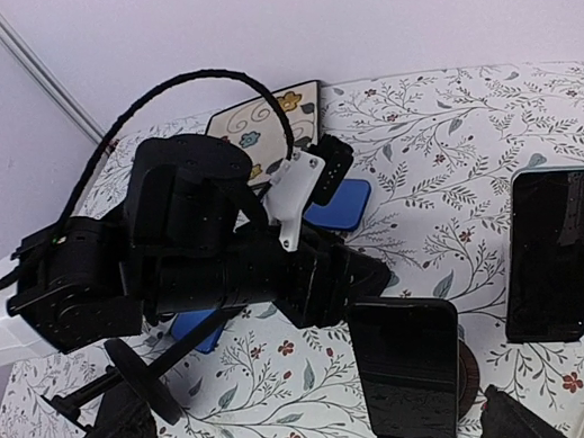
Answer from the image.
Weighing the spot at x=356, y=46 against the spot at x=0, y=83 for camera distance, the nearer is the spot at x=356, y=46.
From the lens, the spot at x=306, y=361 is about 362 mm away.
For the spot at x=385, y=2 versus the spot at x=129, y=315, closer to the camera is the spot at x=129, y=315.
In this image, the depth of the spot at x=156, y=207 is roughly 208 mm.
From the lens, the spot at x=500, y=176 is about 384 mm away.
